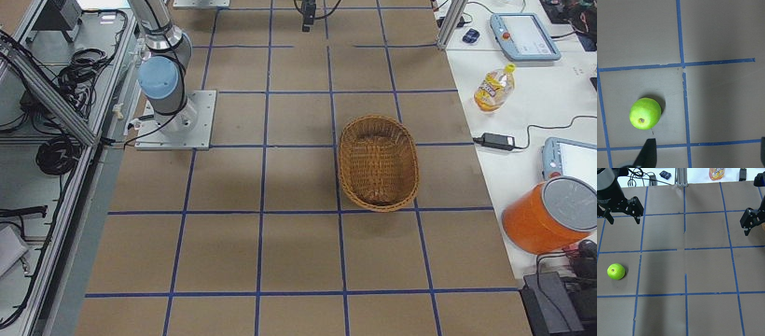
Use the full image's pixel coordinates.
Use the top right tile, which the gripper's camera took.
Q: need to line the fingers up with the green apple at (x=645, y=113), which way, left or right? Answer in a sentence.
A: For the green apple at (x=645, y=113), it's left.
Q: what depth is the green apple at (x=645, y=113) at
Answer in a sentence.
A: It's roughly 0.421 m from the lens.
